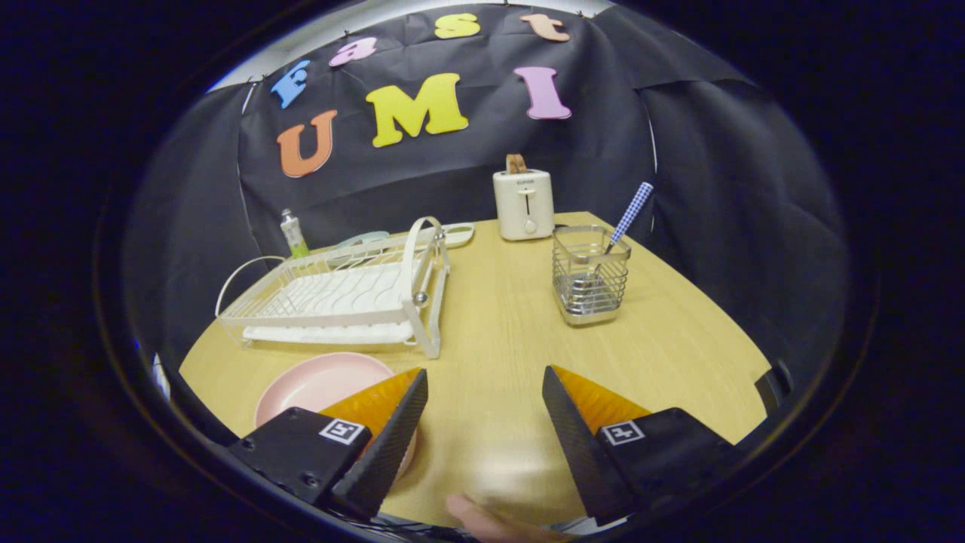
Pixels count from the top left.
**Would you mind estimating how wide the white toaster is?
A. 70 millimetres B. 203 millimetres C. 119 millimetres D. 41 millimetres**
C. 119 millimetres

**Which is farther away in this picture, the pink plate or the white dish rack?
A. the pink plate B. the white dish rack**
B. the white dish rack

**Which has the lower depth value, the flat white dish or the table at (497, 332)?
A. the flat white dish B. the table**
B. the table

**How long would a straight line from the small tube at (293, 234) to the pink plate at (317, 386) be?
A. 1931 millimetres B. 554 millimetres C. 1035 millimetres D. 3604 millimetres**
B. 554 millimetres

